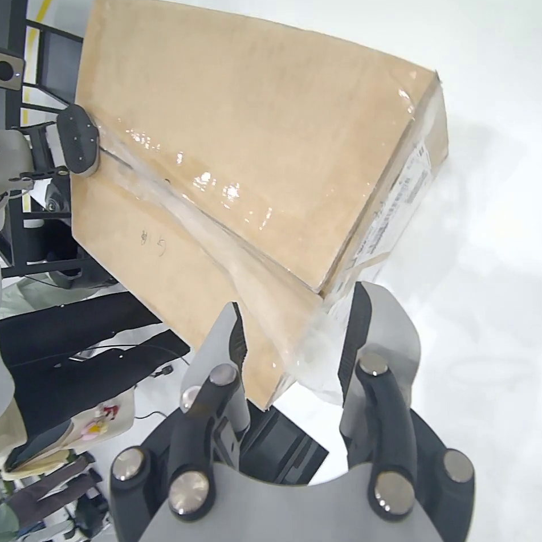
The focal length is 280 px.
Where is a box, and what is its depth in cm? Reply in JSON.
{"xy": [309, 145], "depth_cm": 15.4}
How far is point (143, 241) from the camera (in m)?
0.248
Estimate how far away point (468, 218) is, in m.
0.259
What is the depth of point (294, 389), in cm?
42.9
